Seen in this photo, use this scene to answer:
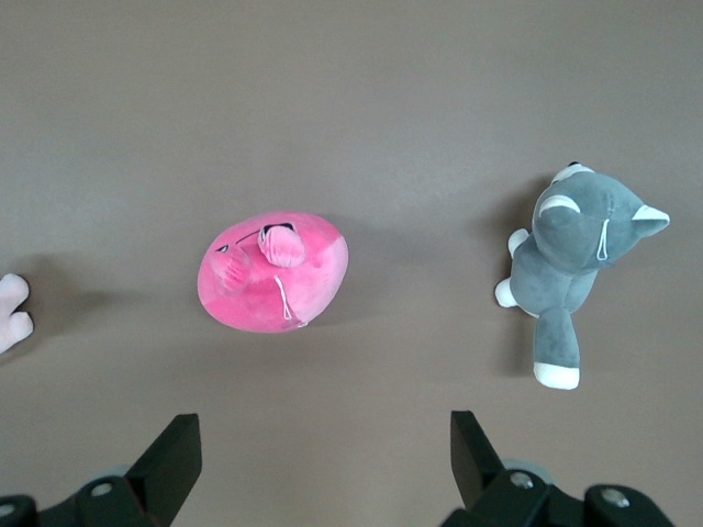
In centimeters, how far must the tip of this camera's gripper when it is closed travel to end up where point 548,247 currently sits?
40.8

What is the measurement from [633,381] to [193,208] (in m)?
0.686

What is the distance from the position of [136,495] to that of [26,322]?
2.080 ft

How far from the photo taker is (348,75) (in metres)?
0.580

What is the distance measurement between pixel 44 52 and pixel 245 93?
279 millimetres

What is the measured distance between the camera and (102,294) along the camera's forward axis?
0.607 metres

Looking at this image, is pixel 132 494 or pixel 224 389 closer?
pixel 132 494

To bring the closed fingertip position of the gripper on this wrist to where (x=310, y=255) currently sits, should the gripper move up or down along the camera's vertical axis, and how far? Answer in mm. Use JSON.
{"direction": "up", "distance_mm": 71}

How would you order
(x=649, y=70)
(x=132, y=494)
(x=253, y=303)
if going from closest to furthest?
(x=132, y=494) < (x=253, y=303) < (x=649, y=70)

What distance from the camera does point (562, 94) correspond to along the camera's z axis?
58.3cm

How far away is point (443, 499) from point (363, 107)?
588 millimetres

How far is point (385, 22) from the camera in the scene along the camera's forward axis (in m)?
0.574

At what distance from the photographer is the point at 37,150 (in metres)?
0.588

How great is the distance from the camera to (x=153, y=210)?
596mm

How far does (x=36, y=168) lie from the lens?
59.0 centimetres

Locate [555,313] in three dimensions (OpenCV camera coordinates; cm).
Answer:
(24.8, 5.9, 52.2)

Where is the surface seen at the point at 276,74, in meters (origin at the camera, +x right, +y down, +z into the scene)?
(-0.107, -0.262, 0.580)

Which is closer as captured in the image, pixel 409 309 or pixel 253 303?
pixel 253 303

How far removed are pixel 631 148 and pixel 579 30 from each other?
0.584 feet

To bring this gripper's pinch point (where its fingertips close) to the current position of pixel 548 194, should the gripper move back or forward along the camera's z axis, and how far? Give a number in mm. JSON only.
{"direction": "forward", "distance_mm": 310}

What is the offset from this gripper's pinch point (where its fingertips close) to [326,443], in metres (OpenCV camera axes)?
(-0.030, 0.205, 0.466)

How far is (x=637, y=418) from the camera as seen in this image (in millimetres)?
627

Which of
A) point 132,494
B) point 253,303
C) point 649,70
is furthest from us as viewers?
point 649,70

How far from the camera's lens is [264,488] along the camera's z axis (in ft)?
2.087

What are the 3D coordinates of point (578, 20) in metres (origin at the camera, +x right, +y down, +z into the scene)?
(0.306, -0.334, 0.574)

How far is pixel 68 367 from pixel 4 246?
19.4 centimetres
